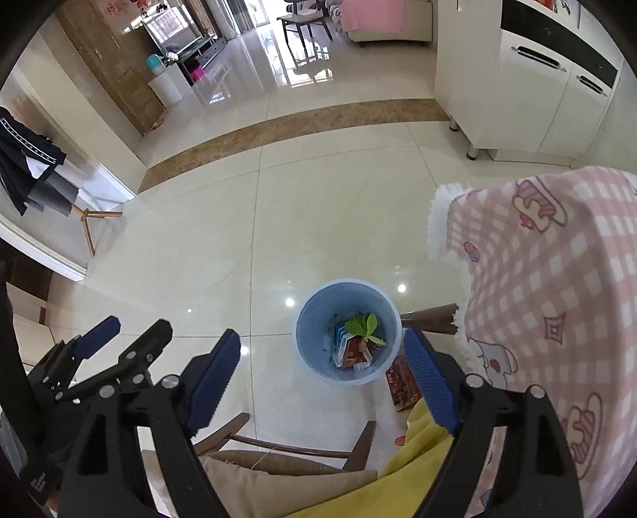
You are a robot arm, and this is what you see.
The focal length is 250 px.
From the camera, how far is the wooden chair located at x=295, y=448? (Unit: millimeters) 615 mm
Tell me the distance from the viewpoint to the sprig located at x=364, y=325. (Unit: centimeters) 63.4 cm
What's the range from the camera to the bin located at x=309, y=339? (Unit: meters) 0.592 m
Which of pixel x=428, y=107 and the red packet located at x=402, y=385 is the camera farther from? pixel x=428, y=107
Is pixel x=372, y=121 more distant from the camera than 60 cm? yes
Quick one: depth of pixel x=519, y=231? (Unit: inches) 5.2 in
